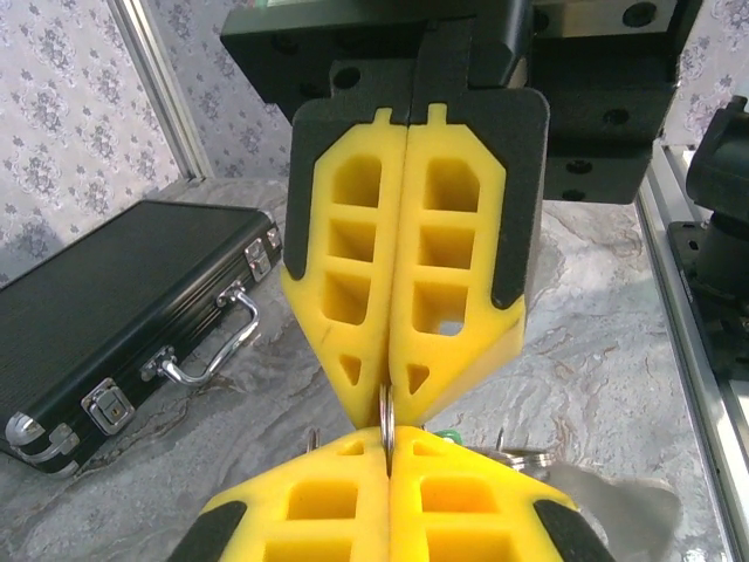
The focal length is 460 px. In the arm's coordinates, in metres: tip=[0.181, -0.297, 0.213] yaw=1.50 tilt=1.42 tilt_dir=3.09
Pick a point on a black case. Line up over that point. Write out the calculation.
Black case: at (129, 293)
Spot straight below the gripper: (386, 454)
Offset right in the picture ≈ -0.245 m
Offset up in the picture ≈ 0.266 m
Picture right, in the arm's axes = (cos(yaw), sin(yaw)) = (cos(1.50), sin(1.50)) = (0.071, 0.997)
Picture up, in the arm's axes = (-sin(yaw), cos(yaw)) = (-0.997, 0.071)
Move = offset right × picture right + offset up × picture up = -0.245 × (0.071, 0.997) + 0.266 × (-0.997, 0.071) = (-0.283, -0.225) m
New position = tip + move = (0.181, -0.297) + (-0.283, -0.225) = (-0.102, -0.522) m
Distance to move = √((-0.283)² + (-0.225)²) = 0.362 m
Lined up before moving (within 0.02 m)? 0.362 ≥ 0.02, so no
